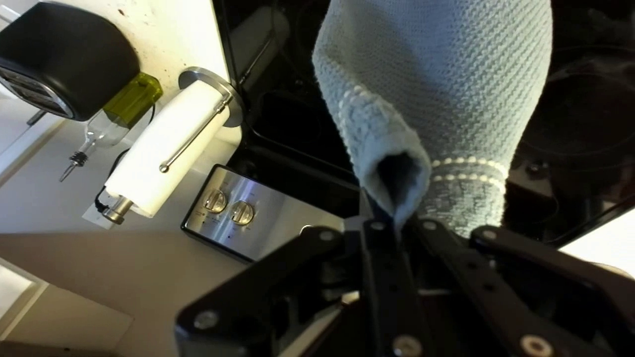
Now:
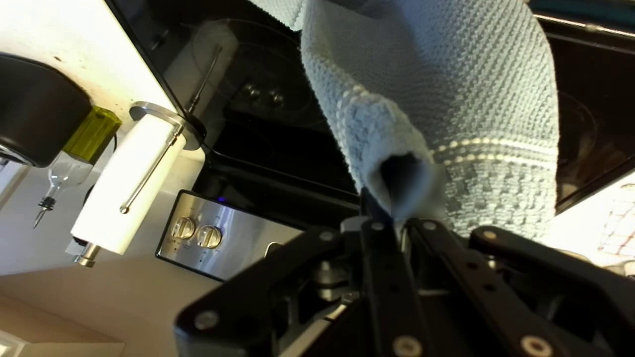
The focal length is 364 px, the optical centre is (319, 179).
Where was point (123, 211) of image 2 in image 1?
[162, 169]
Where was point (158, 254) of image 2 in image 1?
[184, 226]
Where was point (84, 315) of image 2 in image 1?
[93, 283]
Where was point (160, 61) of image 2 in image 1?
[233, 17]
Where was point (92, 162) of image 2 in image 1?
[129, 127]
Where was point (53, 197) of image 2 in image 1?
[86, 153]
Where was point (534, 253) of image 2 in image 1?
on the gripper
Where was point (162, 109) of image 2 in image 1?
[215, 76]
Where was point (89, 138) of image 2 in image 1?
[127, 104]
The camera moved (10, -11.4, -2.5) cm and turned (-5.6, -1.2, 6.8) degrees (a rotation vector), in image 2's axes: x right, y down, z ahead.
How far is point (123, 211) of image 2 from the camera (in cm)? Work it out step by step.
Match in image 1: (162, 169)
Lens distortion: small
Corrected for the turn = (162, 169) rotated by (5.6, 1.2, -6.8) degrees = (168, 152)
Shift in y = 152 - 211 = -59 px
Pixels from centre = 152 - 179 = -27 px
Depth = (focal length * move down - pixels from centre * move ahead) / shift = (364 * (-11.4) - (-27) * (-2.5)) / (-59) = (-4149.6 - 67.5) / (-59) = -4217.1 / (-59) = 71.5 cm
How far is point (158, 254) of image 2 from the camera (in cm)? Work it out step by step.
Match in image 1: (184, 226)
Lens distortion: small
Corrected for the turn = (184, 226) rotated by (5.6, 1.2, -6.8) degrees = (198, 205)
Shift in y = 205 - 254 = -49 px
Pixels from centre = 205 - 179 = 26 px
Depth = (focal length * move down - pixels from centre * move ahead) / shift = (364 * (-11.4) - 26 * (-2.5)) / (-49) = (-4149.6 - (-65)) / (-49) = -4084.6 / (-49) = 83.4 cm
